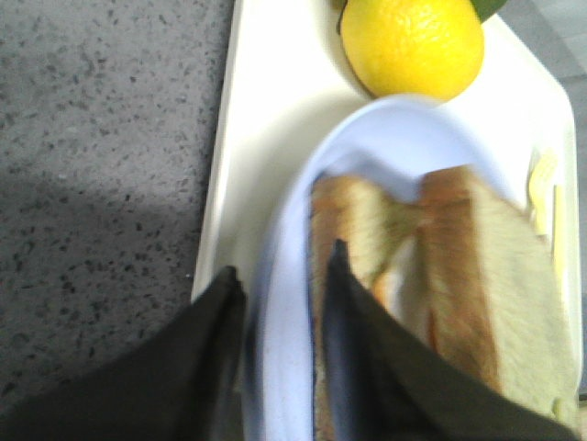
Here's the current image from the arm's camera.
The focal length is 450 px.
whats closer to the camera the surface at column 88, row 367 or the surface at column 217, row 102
the surface at column 88, row 367
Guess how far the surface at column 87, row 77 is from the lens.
0.143 m
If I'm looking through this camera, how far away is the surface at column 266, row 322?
0.163 m
